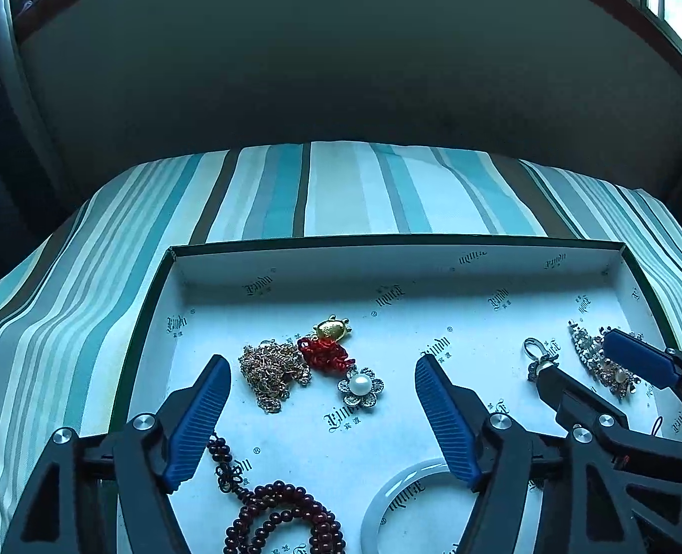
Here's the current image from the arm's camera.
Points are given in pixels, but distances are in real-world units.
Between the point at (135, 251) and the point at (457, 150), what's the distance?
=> Around 0.366 m, point to point.
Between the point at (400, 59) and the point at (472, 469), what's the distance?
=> Around 0.574 m, point to point.
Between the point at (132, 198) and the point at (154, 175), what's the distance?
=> Around 0.044 m, point to point.
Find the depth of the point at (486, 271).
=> Roughly 0.181 m.
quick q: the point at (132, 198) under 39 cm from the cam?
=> yes
